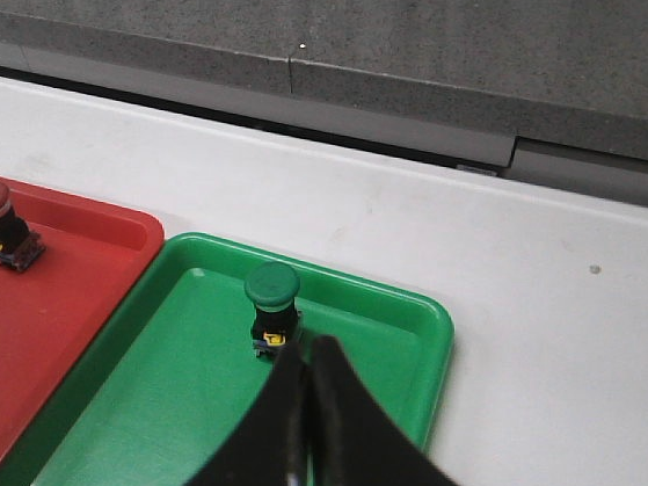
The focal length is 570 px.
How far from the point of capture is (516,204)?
54.6cm

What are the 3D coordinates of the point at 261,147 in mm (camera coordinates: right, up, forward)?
(-68, 103, 614)

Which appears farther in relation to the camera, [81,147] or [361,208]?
[81,147]

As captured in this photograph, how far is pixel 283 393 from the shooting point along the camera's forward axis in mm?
91

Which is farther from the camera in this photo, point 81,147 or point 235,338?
point 81,147

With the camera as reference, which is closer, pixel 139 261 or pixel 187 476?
pixel 187 476

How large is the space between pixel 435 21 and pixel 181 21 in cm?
26.8

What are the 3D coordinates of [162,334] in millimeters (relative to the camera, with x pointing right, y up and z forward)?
(-128, -73, 452)

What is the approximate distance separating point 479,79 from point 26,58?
1.758ft

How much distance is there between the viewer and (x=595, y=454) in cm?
38.9

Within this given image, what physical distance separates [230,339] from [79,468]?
134mm

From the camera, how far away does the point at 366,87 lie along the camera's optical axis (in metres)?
0.541

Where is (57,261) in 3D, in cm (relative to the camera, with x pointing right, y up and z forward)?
(-24.0, -1.7, 50.9)

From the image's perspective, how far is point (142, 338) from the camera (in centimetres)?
45.0

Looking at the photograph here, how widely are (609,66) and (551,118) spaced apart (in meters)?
0.085

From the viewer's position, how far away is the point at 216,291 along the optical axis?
481mm

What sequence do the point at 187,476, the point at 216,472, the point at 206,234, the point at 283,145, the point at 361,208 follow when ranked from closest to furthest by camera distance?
the point at 216,472
the point at 187,476
the point at 206,234
the point at 361,208
the point at 283,145

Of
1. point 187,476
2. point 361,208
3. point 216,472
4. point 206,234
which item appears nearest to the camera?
point 216,472

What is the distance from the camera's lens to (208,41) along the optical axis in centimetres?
57.7

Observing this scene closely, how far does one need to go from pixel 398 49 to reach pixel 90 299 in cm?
36.8

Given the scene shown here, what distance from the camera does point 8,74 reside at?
72.0cm

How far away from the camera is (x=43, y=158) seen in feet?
1.997

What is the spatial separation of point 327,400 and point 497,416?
1.159 feet
